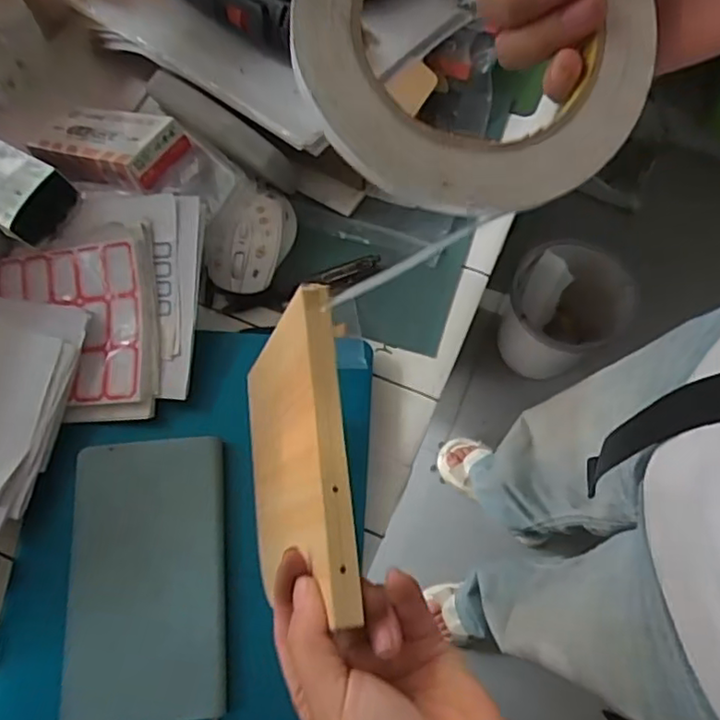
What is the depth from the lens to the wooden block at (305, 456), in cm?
32.8
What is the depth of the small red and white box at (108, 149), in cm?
50.4
